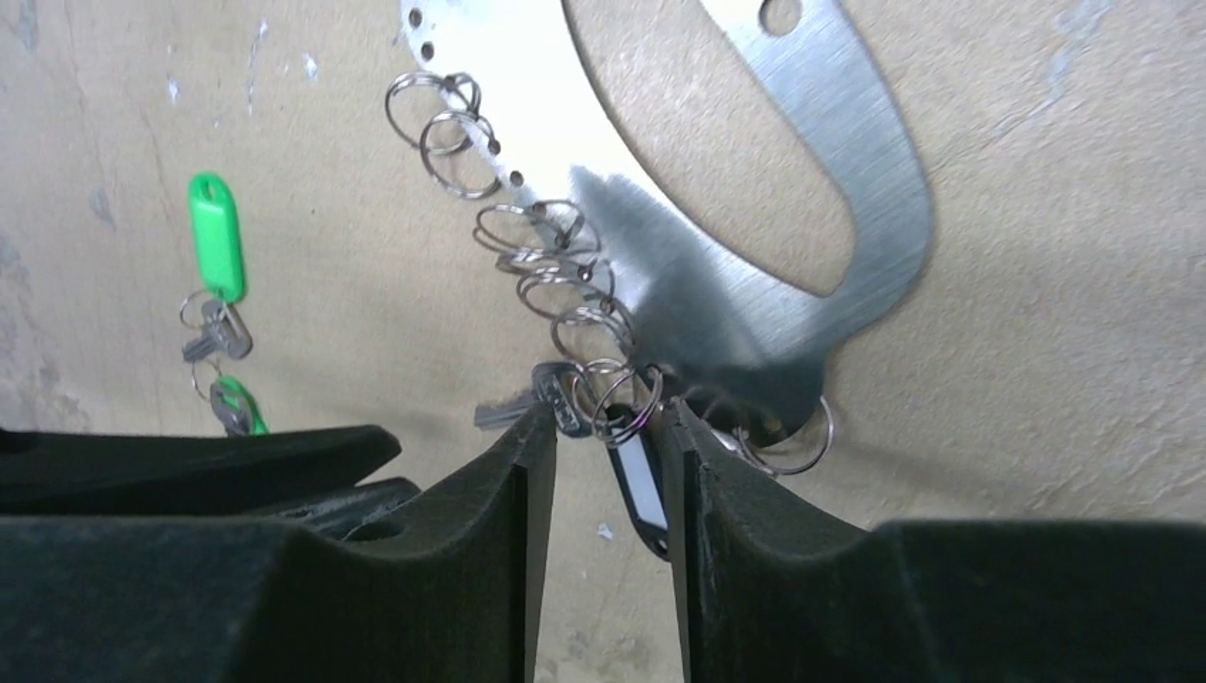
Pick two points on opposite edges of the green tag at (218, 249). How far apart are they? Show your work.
True size ≈ 4.7 cm
Endpoints: (208, 173), (225, 301)
Size in the image = √((225 − 208)² + (301 − 173)²) = 129 px
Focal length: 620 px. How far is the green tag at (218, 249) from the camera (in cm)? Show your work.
Distance = focal length × true size ÷ size in the image = 620 × 4.7 ÷ 129 = 22.6 cm
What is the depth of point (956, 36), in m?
0.11
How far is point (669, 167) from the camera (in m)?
0.14
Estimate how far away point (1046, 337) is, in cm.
12.0
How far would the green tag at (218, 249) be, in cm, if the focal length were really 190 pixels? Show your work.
Distance = focal length × true size ÷ size in the image = 190 × 4.7 ÷ 129 = 6.9 cm
